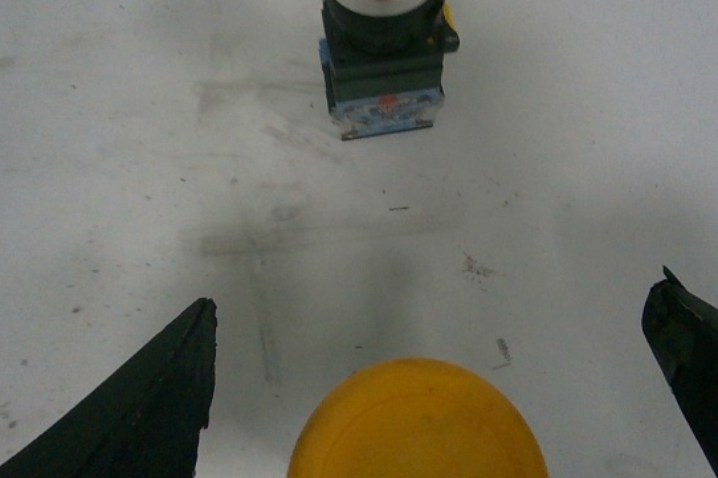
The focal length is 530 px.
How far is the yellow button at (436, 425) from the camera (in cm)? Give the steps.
Actual size ≈ 3.3 cm
Edges: (305, 425), (527, 425)
Size in the image = 527 − 305 = 222 px
Depth = focal length × actual size ÷ size in the image = 530 × 3.3 ÷ 222 = 7.9 cm
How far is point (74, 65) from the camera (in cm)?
19.4
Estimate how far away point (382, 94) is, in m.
0.16
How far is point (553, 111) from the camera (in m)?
0.18
